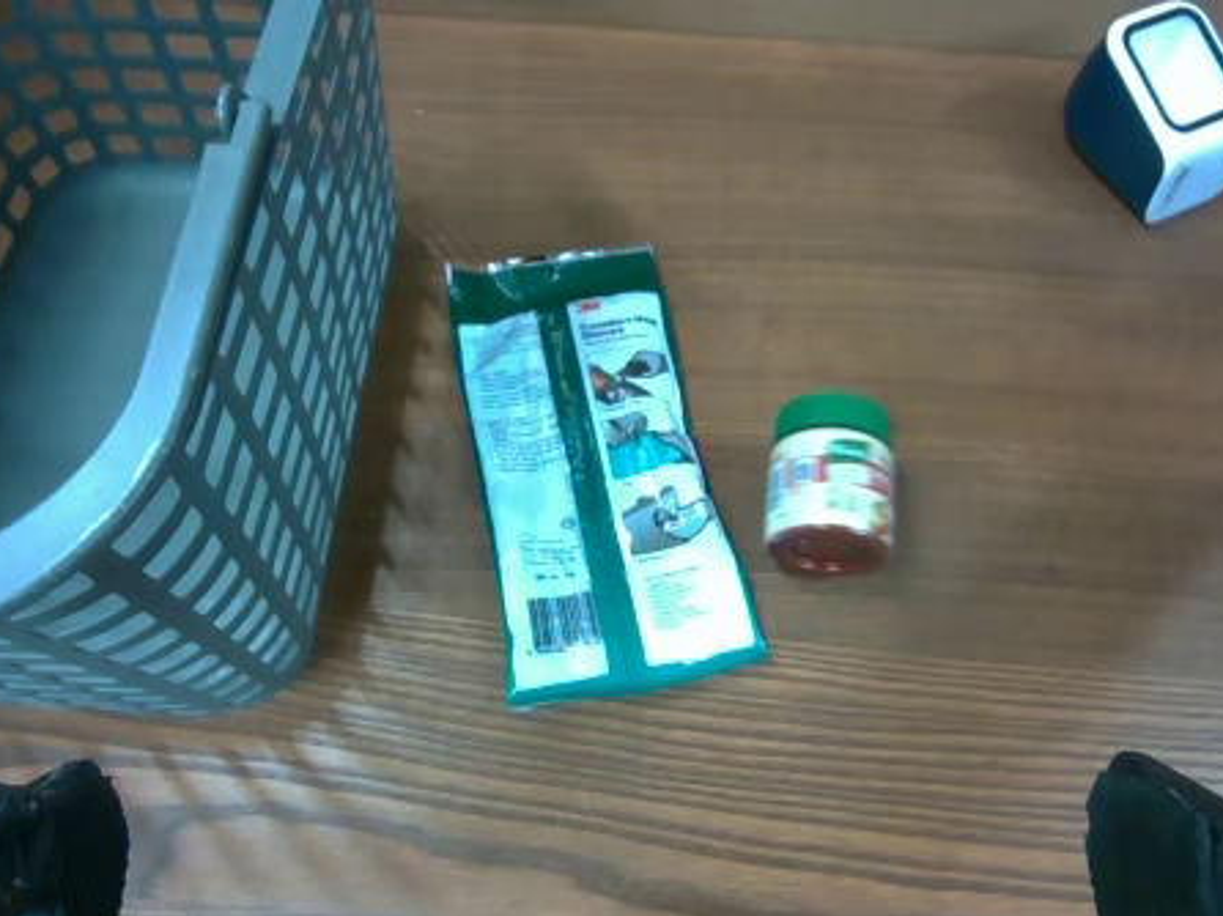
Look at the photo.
need width of the teal packet near (621, 577)
Measure in centimetres.
Answer:
approx. 12.3cm
If I drew a straight line from the teal packet near (621, 577) to the barcode near (560, 615), how long would it be in centimetres?
Answer:
approx. 3.9cm
